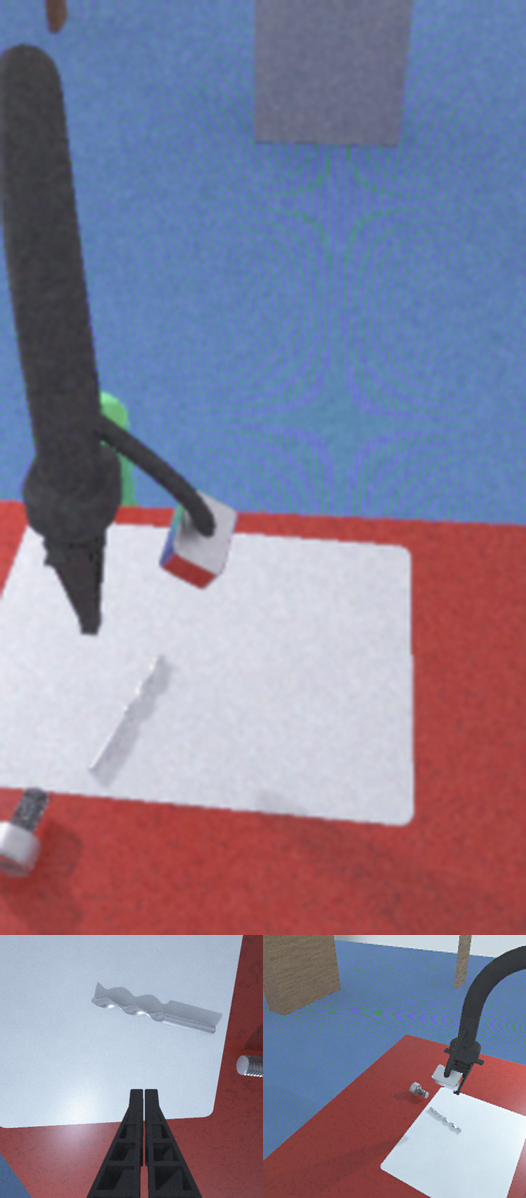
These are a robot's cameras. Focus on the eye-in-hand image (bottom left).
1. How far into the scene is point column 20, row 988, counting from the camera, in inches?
about 7 in
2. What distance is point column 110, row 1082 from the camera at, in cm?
about 22 cm
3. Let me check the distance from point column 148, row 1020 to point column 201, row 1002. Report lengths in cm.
about 5 cm
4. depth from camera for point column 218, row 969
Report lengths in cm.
about 16 cm
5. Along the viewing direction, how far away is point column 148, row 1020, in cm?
about 19 cm
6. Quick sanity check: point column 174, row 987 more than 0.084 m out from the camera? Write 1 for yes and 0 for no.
1
